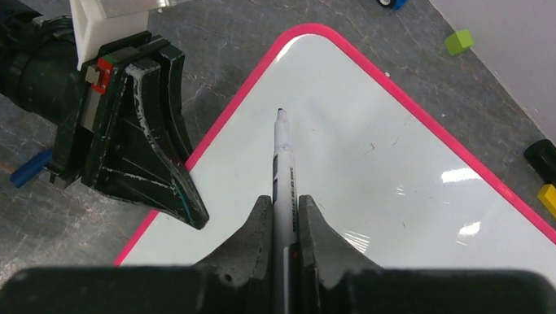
Question: Which is farther out, the spot at (x=518, y=56) or the spot at (x=248, y=161)? Reply in plain English.
Answer: The spot at (x=518, y=56) is the farther one.

Question: The spot at (x=182, y=220) or the spot at (x=422, y=176), which one's closer? Reply in plain English.
Answer: The spot at (x=422, y=176), by the look of it.

Question: please estimate depth for the spot at (x=320, y=50)
Reply in plain English.
Answer: About 7.6 inches.

Question: Camera-to-spot at (x=501, y=261) range? Reply in plain English.
Answer: The spot at (x=501, y=261) sits about 8.3 inches away.

Question: does the camera sit more than 20 inches from the spot at (x=153, y=175)
Answer: No

